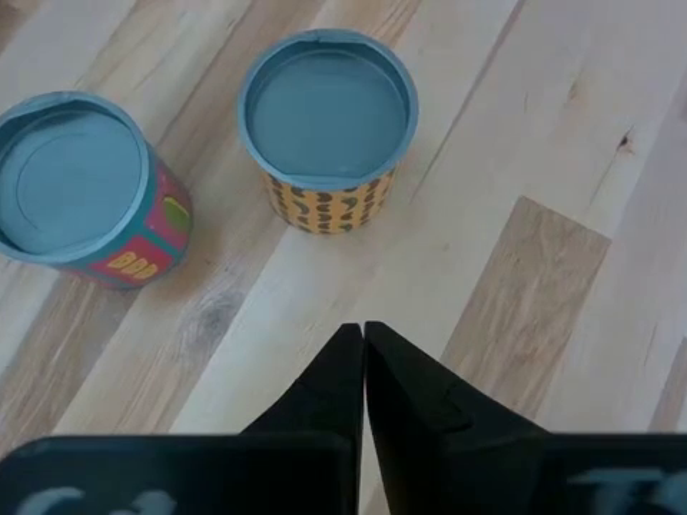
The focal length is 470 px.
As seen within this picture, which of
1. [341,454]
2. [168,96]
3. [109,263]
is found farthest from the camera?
[168,96]

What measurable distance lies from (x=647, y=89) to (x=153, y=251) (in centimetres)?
24.7

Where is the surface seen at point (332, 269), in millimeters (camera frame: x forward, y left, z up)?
(210, 5, -6)

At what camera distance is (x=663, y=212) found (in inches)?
8.79

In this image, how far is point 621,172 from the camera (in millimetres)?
227

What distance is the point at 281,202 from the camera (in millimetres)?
186

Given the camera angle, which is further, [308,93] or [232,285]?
[232,285]

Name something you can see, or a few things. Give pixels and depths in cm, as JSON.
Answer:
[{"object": "yellow patterned can", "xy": [329, 136], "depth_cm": 16.8}, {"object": "pink can", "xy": [79, 193], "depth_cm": 16.2}]

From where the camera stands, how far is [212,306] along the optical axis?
0.668 feet

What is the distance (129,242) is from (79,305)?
6.3 centimetres

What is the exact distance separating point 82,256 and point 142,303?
0.182 feet

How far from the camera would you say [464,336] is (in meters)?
0.206

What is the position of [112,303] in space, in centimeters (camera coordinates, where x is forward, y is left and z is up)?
(20.1, 10.4, -2.1)

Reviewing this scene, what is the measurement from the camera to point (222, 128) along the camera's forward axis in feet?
0.733

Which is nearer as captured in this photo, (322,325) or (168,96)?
(322,325)

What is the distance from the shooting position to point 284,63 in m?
0.172

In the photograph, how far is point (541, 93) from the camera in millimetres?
235
